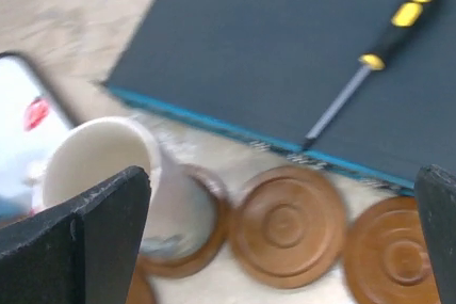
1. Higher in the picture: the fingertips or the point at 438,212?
The fingertips.
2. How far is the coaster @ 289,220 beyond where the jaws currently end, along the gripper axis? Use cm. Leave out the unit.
11.5
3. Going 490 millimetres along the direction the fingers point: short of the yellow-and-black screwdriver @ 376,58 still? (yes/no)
No.
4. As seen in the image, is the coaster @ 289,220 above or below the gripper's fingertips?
Below.
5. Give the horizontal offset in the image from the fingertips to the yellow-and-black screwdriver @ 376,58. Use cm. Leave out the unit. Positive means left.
-8.1
